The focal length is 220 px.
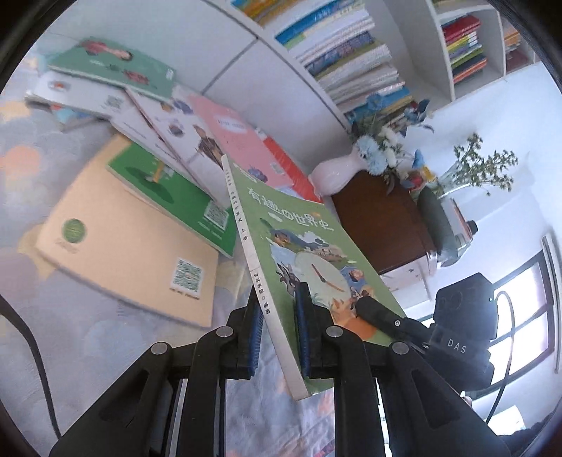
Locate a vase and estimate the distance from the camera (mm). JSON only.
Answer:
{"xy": [334, 176], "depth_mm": 543}

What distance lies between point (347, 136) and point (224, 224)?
482 millimetres

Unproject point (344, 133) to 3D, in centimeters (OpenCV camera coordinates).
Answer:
(18.6, -28.5, 54.0)

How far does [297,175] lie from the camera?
0.506 m

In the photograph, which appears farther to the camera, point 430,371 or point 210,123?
point 210,123

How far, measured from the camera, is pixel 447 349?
0.303 ft

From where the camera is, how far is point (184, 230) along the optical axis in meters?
0.199

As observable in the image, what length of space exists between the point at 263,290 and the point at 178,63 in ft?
1.417

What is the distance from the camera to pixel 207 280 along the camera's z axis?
19.7 cm

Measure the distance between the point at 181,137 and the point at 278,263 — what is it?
0.211 m

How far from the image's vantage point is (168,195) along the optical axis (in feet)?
0.640

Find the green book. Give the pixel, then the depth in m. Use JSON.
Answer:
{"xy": [299, 246], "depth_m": 0.175}

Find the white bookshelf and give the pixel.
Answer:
[253,46]

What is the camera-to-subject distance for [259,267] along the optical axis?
120mm

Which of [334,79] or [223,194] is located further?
[334,79]

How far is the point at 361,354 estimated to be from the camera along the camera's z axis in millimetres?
65

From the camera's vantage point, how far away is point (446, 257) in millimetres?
488

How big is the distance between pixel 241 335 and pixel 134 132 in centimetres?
23.6

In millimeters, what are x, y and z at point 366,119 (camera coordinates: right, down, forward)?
(238, -314, 492)

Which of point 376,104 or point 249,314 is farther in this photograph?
point 376,104
